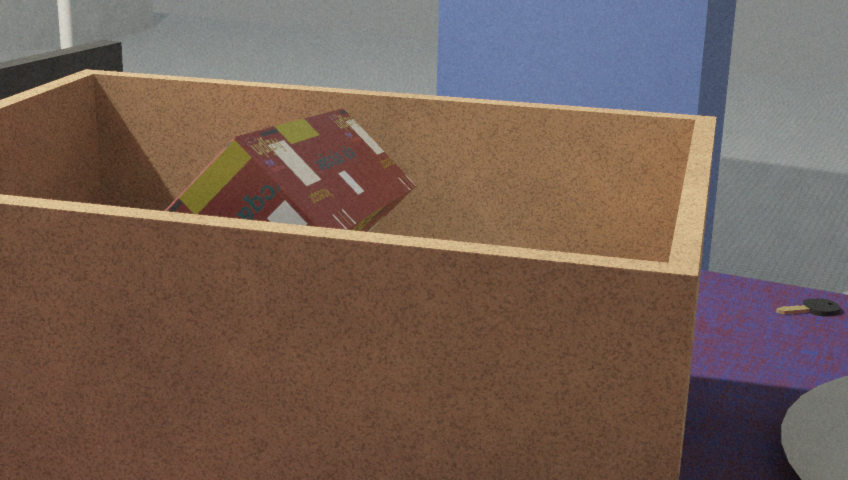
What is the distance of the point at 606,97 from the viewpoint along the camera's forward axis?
2.218 meters

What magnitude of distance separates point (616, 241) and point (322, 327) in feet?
0.879

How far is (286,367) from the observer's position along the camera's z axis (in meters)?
0.483

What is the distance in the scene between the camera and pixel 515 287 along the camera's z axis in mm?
449

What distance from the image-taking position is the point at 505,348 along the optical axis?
0.457 metres

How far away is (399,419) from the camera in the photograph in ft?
1.568

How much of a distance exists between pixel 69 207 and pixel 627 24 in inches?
70.30

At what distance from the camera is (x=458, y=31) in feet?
7.571

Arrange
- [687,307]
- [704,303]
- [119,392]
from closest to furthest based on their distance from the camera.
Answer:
[687,307] < [119,392] < [704,303]

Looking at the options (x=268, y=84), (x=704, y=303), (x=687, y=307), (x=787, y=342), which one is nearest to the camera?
(x=687, y=307)

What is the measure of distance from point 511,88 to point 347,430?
185.4 centimetres

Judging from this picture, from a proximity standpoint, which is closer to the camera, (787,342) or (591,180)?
(591,180)

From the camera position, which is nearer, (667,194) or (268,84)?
(667,194)

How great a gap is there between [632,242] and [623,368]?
0.252m

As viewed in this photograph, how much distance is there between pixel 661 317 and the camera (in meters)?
0.438

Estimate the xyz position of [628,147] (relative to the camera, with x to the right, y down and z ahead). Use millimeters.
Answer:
(113, -51, 676)

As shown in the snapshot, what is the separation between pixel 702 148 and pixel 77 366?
0.312 m

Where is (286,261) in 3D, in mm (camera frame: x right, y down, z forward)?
(-53, 8, 469)

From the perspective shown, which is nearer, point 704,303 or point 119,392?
point 119,392

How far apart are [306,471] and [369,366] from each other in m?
0.057

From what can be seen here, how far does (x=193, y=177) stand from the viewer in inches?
29.43

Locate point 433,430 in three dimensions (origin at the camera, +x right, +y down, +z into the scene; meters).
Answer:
(0.004, 0.074, 0.476)

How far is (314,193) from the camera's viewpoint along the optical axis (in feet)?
1.777
